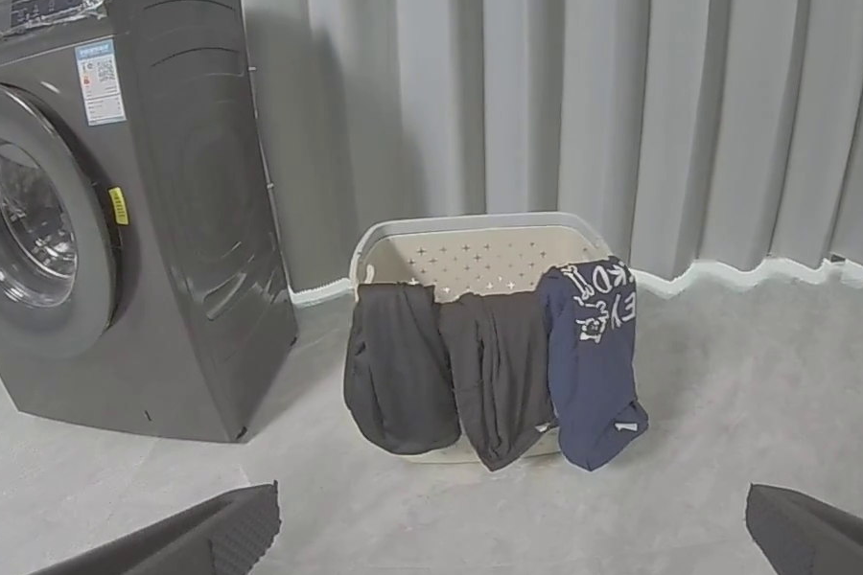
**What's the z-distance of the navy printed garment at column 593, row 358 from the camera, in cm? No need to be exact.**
about 64 centimeters

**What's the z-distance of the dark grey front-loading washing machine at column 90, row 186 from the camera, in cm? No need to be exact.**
about 57 centimeters

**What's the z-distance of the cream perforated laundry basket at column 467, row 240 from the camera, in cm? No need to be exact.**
about 89 centimeters

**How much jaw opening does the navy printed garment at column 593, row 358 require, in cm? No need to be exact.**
about 12 centimeters

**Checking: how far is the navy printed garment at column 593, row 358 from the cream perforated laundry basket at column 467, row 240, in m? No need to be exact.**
about 0.35 meters

